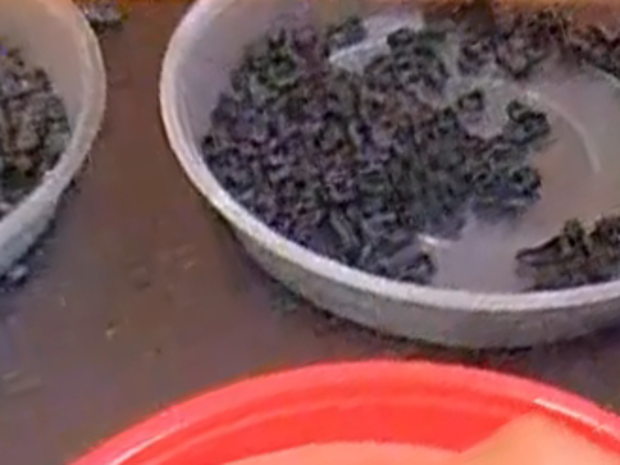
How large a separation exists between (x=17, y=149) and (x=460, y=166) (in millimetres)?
166

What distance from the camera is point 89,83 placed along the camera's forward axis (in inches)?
20.21

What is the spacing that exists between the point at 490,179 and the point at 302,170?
2.87 inches

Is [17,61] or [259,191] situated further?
[17,61]

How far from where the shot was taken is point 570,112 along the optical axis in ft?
1.810

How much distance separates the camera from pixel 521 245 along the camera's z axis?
0.489 meters

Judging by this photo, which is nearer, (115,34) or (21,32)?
(21,32)

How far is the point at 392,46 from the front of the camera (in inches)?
22.89

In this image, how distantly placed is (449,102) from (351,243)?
0.327ft

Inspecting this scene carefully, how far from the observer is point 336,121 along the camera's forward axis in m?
0.540

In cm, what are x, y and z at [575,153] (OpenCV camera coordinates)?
(10.6, -3.2, 53.3)

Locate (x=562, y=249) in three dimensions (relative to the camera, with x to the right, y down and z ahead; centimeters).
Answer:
(9.1, 0.6, 48.4)

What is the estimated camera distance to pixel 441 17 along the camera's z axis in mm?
598

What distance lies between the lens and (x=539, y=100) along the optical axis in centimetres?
55.7

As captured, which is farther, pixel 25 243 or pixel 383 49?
pixel 383 49

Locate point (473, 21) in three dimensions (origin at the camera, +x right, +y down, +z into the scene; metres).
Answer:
(0.073, -0.093, 0.597)

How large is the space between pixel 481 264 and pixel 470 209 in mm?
33

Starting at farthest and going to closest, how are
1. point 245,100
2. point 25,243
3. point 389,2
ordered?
point 389,2 > point 245,100 > point 25,243

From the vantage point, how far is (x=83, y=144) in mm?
485

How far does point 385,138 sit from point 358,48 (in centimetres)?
6.1

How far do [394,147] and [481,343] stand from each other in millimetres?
116

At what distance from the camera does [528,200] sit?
1.673 feet

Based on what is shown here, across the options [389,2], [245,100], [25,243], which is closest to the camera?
[25,243]
